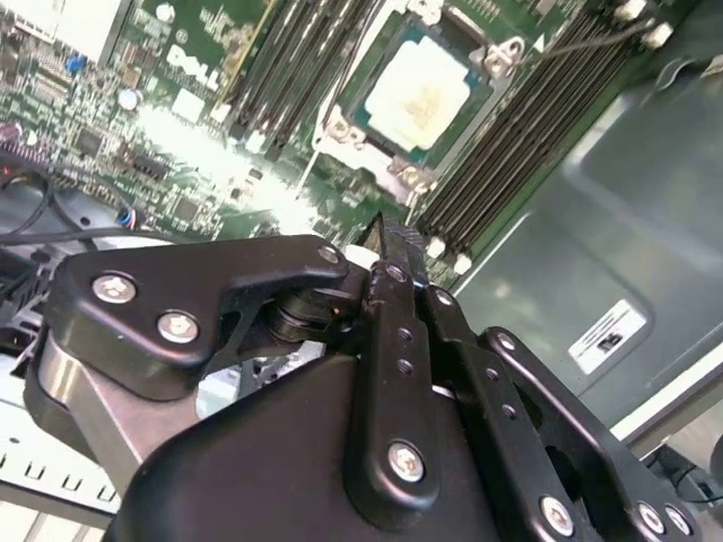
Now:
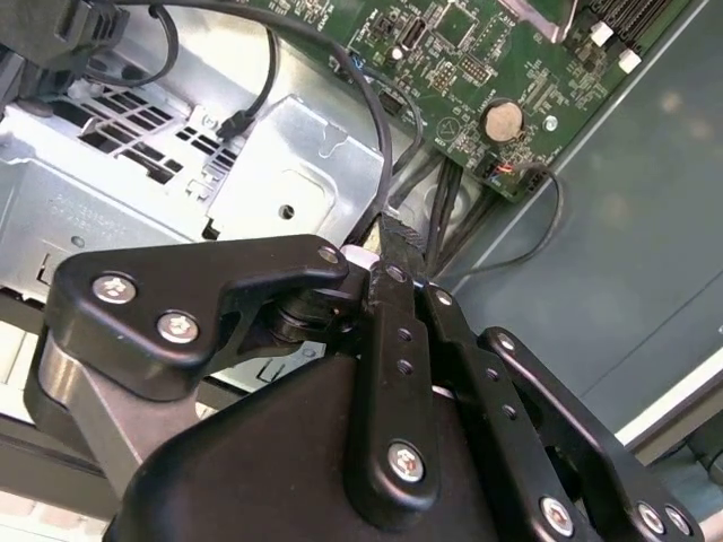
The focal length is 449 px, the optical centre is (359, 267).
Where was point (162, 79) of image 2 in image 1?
hidden
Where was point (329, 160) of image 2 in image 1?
hidden
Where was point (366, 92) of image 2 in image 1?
hidden
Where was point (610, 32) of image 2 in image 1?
[442, 248]
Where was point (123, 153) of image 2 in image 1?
hidden
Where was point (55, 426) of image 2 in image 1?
on the gripper
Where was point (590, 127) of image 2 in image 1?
hidden
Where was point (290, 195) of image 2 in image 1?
hidden
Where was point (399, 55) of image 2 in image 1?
hidden
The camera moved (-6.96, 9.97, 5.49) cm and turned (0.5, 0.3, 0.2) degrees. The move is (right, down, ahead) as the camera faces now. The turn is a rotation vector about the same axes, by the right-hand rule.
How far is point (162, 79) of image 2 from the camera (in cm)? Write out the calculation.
Match in image 1: hidden, so can't triangulate
Depth by eye: about 23.2 cm
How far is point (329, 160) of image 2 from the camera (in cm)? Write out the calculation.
Match in image 1: hidden, so can't triangulate
Depth by eye: about 15.9 cm
